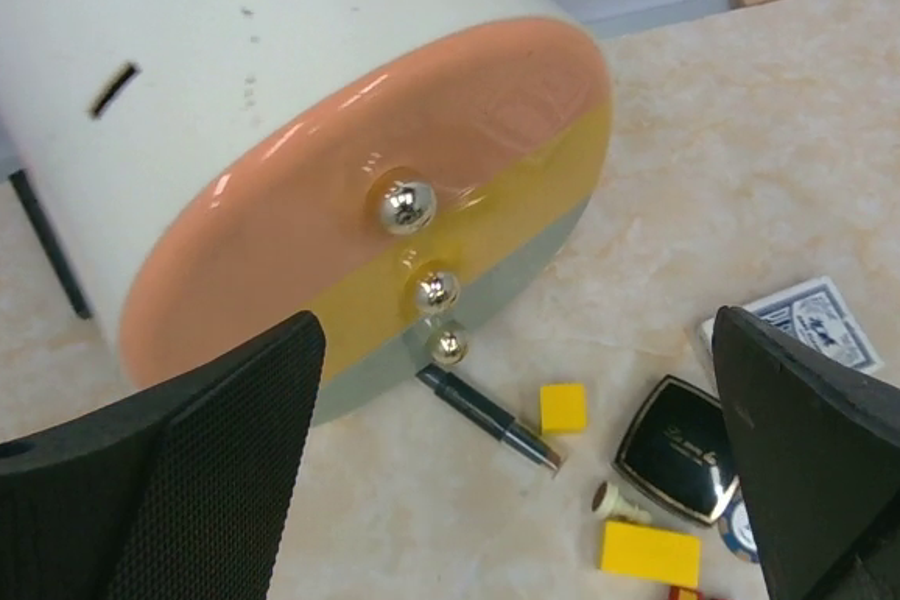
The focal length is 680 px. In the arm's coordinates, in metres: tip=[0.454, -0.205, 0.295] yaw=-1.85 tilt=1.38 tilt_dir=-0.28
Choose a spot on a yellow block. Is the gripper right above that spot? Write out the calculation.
Yellow block: pixel (645, 552)
Where the gripper would land: (517, 502)
Gap right in the picture ≈ 0.067 m
Gap up in the picture ≈ -0.029 m
Picture right, in the arm's axes = (cos(yaw), sin(yaw)) = (cos(-1.85), sin(-1.85)) = (-0.276, -0.961)
Picture up, in the arm's axes = (-sin(yaw), cos(yaw)) = (0.961, -0.276)
Move = gap right × picture right + gap up × picture up = 0.067 × (-0.276, -0.961) + (-0.029) × (0.961, -0.276) = (-0.046, -0.056) m
New position = tip + move = (0.454, -0.205) + (-0.046, -0.056) = (0.408, -0.261) m
Length of the move = √((-0.046)² + (-0.056)²) = 0.072 m
Lined up (within 0.02 m)? 0.072 ≥ 0.02, so no
